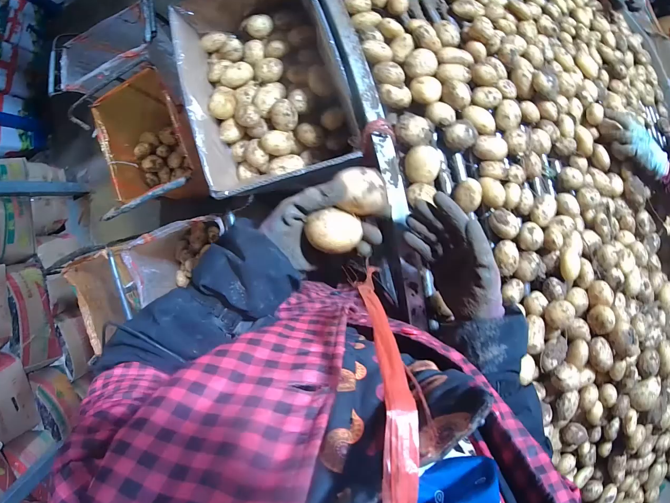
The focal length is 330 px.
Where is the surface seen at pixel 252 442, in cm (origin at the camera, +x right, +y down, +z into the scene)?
(-3.6, 8.6, 12.5)

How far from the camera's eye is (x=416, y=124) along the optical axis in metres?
0.446

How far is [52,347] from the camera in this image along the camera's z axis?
0.891 m

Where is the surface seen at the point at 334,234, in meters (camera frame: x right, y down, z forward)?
(-0.001, -0.017, 0.331)

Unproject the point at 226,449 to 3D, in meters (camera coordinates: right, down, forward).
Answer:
(-0.047, 0.087, 0.119)

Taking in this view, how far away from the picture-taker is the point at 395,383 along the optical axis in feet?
0.420

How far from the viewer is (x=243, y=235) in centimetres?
33.0

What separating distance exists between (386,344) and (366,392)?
66 mm

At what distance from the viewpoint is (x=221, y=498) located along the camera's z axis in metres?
0.094

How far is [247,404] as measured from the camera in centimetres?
14.8

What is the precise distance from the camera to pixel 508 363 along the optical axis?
329mm

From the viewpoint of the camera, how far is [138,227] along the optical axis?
129.3cm

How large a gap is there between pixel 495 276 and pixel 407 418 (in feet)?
0.875

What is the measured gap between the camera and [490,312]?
338mm

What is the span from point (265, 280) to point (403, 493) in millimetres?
258
